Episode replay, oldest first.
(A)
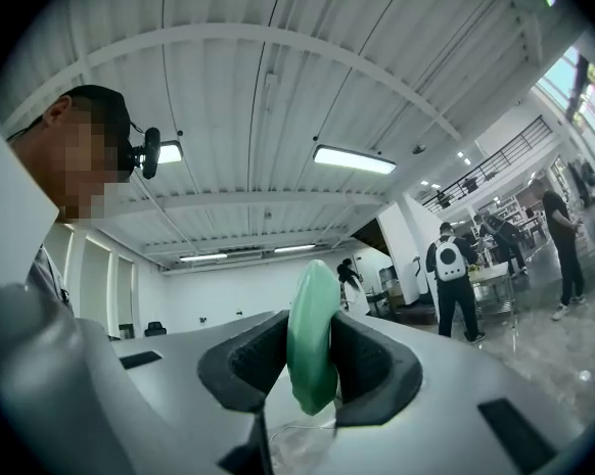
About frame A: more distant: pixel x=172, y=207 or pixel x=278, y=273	pixel x=278, y=273
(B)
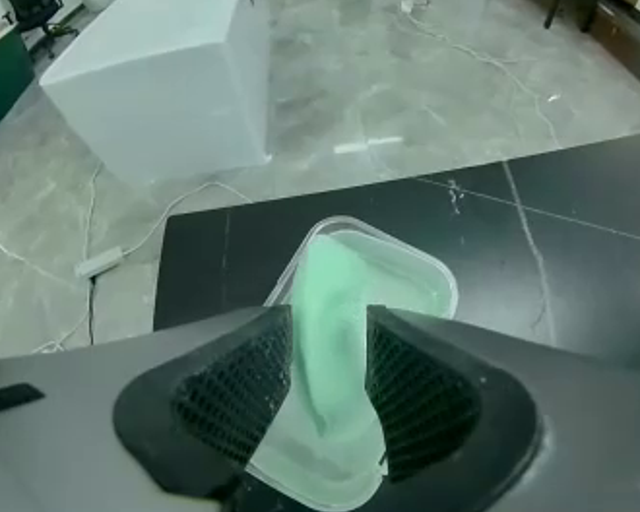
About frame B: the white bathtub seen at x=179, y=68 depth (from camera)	70cm
